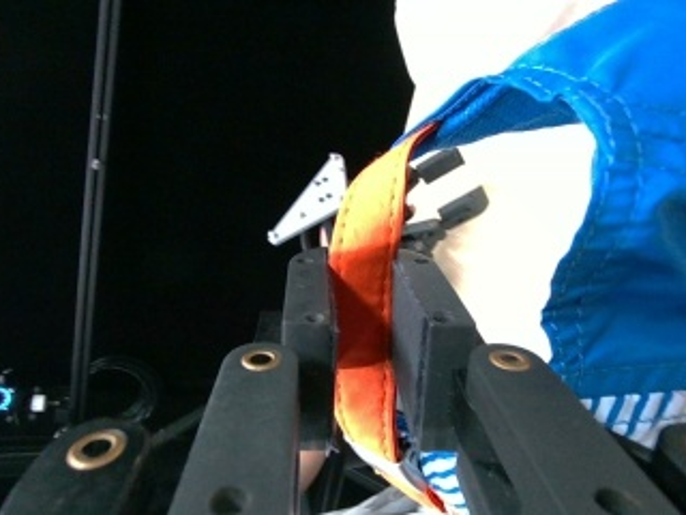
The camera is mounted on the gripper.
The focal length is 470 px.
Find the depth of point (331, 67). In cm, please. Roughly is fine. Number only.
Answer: 117
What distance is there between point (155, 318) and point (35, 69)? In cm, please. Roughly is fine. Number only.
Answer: 64
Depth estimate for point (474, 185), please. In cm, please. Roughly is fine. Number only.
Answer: 41
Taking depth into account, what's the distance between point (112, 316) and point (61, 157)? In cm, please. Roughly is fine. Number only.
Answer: 41
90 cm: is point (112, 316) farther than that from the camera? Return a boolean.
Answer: True
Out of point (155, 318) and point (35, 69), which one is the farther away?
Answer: point (155, 318)
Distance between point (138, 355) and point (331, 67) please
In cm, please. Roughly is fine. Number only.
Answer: 92
